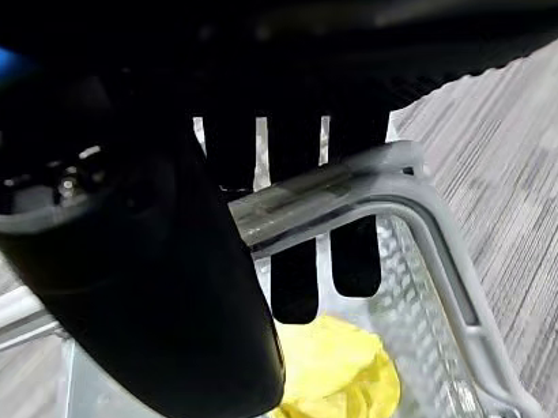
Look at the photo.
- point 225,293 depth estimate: 6.1 centimeters
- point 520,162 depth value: 91.9 centimeters
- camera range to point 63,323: 5.8 centimeters
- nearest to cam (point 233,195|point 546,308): point 233,195
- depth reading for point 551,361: 61.4 centimeters
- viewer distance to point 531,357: 62.4 centimeters
